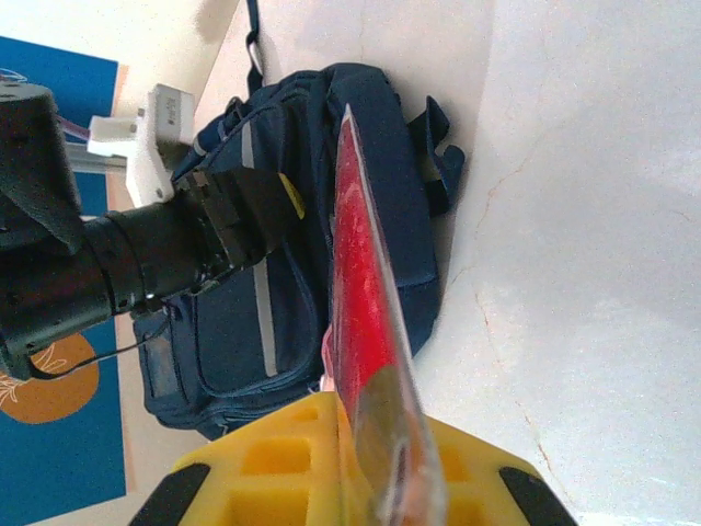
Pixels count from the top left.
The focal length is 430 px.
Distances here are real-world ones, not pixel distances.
dist the point at (223, 327) to the point at (504, 57) = 10.9in
the point at (223, 327) depth = 13.9in
closest to lens, the point at (264, 281) or the point at (657, 415) = the point at (657, 415)
measured depth of the point at (30, 399) = 27.7in
camera-to-point at (504, 57) distance = 9.5in
the point at (505, 273) observed depth = 9.6in
depth to the point at (118, 61) = 26.9in
the point at (505, 273) to the point at (264, 281) straight line = 6.5in
